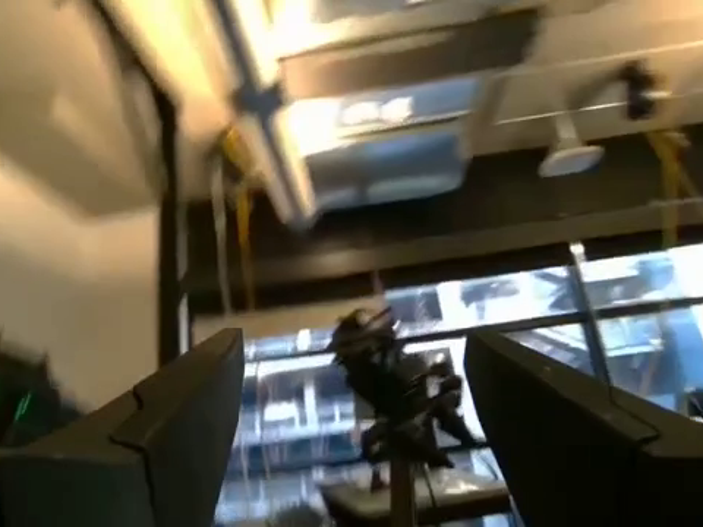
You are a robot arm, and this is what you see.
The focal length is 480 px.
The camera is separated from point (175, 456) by 6.5 cm.
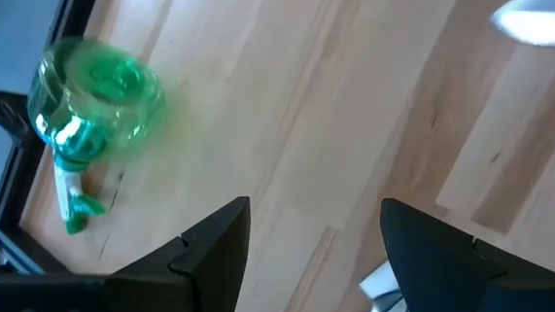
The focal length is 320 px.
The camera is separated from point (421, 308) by 8.0 cm.
